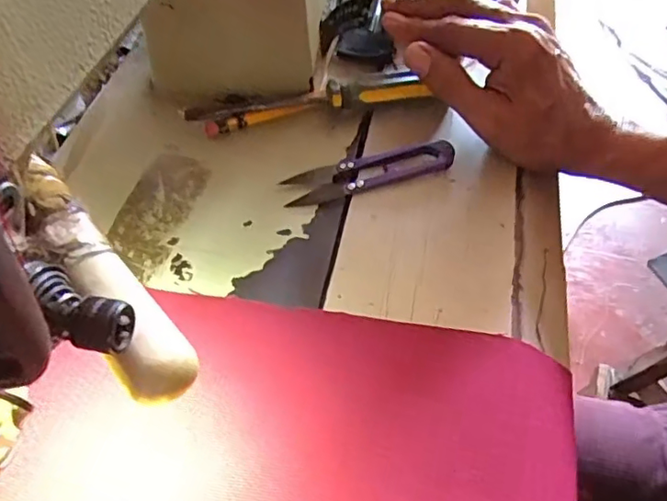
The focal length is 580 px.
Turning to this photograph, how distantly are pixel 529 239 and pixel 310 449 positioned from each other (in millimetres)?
163

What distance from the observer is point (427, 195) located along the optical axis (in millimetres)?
327

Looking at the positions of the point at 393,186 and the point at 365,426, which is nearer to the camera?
the point at 365,426

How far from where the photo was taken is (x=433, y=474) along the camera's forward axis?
0.24 metres

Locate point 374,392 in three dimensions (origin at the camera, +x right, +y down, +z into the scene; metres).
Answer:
(0.018, 0.063, 0.259)

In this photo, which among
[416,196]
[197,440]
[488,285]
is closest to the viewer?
[197,440]

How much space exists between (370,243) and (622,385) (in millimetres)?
766

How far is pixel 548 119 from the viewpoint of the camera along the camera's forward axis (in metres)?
0.31

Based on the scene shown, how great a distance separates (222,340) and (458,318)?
0.11 meters

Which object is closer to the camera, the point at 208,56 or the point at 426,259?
the point at 426,259

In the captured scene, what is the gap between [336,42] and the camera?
40.6cm

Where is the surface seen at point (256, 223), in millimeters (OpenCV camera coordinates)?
(-42, -15, 319)

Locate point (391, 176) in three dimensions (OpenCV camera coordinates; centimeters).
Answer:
(3.3, -4.3, 33.1)

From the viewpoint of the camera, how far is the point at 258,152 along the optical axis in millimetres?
352

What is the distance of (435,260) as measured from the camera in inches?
11.99

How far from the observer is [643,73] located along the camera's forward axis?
5.666 ft

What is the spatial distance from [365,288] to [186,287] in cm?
8.8

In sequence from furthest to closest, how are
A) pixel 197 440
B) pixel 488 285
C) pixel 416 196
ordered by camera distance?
pixel 416 196 → pixel 488 285 → pixel 197 440

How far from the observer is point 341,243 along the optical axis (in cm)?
30.8

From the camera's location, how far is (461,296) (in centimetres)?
28.8

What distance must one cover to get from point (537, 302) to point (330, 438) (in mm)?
129

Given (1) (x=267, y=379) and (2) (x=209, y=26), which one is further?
(2) (x=209, y=26)

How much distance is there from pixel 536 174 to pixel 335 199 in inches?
4.74
